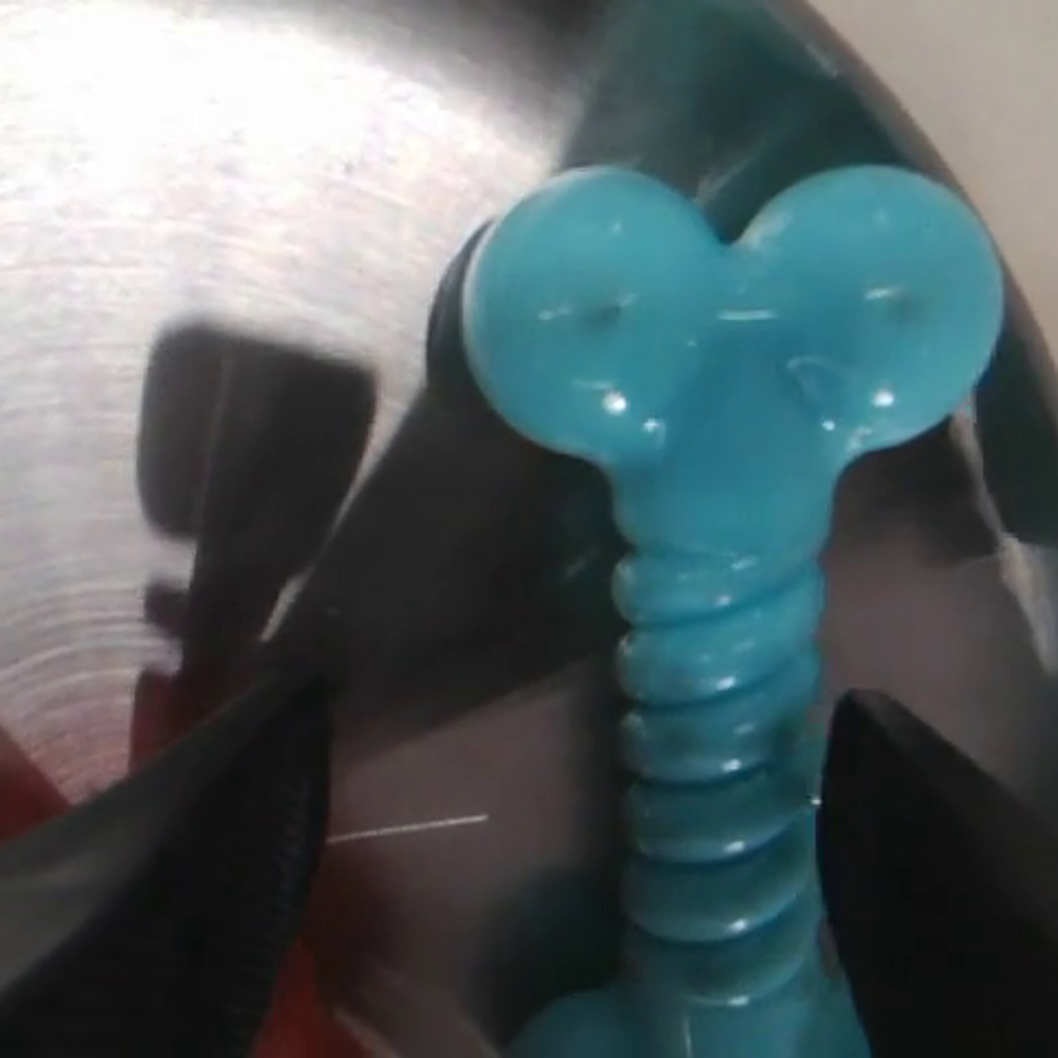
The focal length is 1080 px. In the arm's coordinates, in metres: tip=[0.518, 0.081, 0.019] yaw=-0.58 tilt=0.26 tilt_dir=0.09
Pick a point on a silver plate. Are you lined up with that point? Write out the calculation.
Silver plate: at (76, 267)
Going straight down, the gripper lands at: (527, 700)
Gap right in the image: about -0.053 m
Gap up in the image: about 0.055 m
Image right, in the arm's axes = (cos(yaw), sin(yaw)) = (cos(-0.58), sin(-0.58)) = (0.836, -0.548)
Image up, in the arm's axes = (-sin(yaw), cos(yaw)) = (0.548, 0.836)
Move = gap right * image right + gap up * image up = -0.053 * (0.836, -0.548) + 0.055 * (0.548, 0.836) = (-0.014, 0.075) m
Goal = tip + move = (0.518, 0.081) + (-0.014, 0.075) = (0.504, 0.156) m
Distance to move = sqrt((-0.014)^2 + 0.075^2) = 0.076 m
Lined up (within 0.02 m)? 0.076 >= 0.02, so no
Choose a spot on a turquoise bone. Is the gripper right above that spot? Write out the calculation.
Turquoise bone: at (724, 554)
Going straight down, the gripper lands at: (527, 700)
Gap right in the image: about 0.017 m
Gap up in the image: about 0.025 m
Image right, in the arm's axes = (cos(yaw), sin(yaw)) = (cos(-0.58), sin(-0.58)) = (0.836, -0.548)
Image up, in the arm's axes = (-sin(yaw), cos(yaw)) = (0.548, 0.836)
Move = gap right * image right + gap up * image up = 0.017 * (0.836, -0.548) + 0.025 * (0.548, 0.836) = (0.028, 0.012) m
Goal = tip + move = (0.518, 0.081) + (0.028, 0.012) = (0.546, 0.093) m
Distance to move = sqrt(0.028^2 + 0.012^2) = 0.030 m
Lined up (within 0.02 m)? 0.030 >= 0.02, so no
